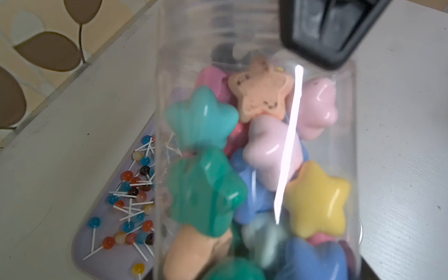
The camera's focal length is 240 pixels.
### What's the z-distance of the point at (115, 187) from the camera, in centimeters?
It's roughly 39.2cm from the lens.

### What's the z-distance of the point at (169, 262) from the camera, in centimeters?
It's roughly 6.6cm from the lens.

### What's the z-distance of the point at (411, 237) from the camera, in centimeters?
It's roughly 30.0cm from the lens.

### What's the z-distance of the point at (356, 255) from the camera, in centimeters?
It's roughly 6.2cm from the lens.

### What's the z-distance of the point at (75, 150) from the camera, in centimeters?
It's roughly 43.6cm from the lens.

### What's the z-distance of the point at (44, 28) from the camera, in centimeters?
It's roughly 45.7cm from the lens.

